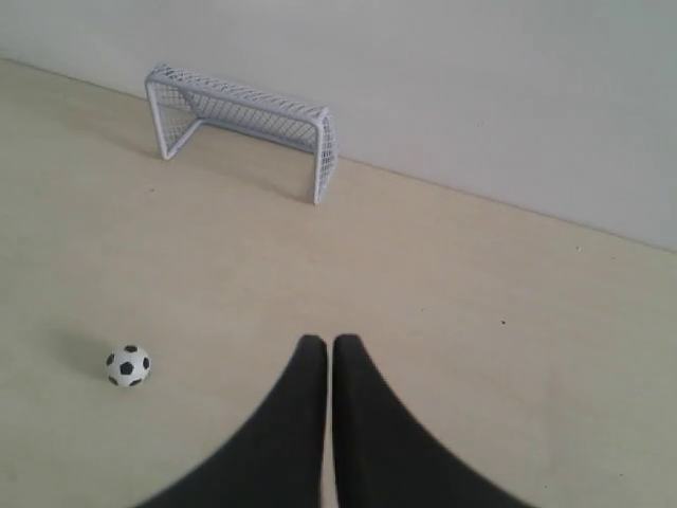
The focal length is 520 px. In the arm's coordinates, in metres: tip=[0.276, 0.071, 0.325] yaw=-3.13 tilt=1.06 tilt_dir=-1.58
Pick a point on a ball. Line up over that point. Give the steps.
Ball: pixel (128, 364)
Spot straight below the gripper: below the image
Error right in the image: about -0.152 m
Error up in the image: about 0.147 m
Image right, in the arm's axes = (cos(yaw), sin(yaw)) = (cos(-3.13), sin(-3.13)) = (-1.000, -0.012)
Image up, in the arm's axes = (-sin(yaw), cos(yaw)) = (0.012, -1.000)
Move = error right * image right + error up * image up = -0.152 * (-1.000, -0.012) + 0.147 * (0.012, -1.000) = (0.154, -0.145) m
Goal = tip + move = (0.276, 0.071) + (0.154, -0.145) = (0.430, -0.074) m
Length of the move = sqrt(0.154^2 + (-0.145)^2) = 0.212 m
Lined up before moving (within 0.02 m)? 0.212 >= 0.02, so no
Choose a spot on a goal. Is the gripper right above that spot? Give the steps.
Goal: pixel (297, 119)
Spot straight below the gripper: below the image
Error right in the image: about -0.024 m
Error up in the image: about 0.369 m
Image right, in the arm's axes = (cos(yaw), sin(yaw)) = (cos(-3.13), sin(-3.13)) = (-1.000, -0.012)
Image up, in the arm's axes = (-sin(yaw), cos(yaw)) = (0.012, -1.000)
Move = error right * image right + error up * image up = -0.024 * (-1.000, -0.012) + 0.369 * (0.012, -1.000) = (0.028, -0.369) m
Goal = tip + move = (0.276, 0.071) + (0.028, -0.369) = (0.304, -0.298) m
Length of the move = sqrt(0.028^2 + (-0.369)^2) = 0.370 m
Lined up (within 0.02 m)? 0.370 >= 0.02, so no
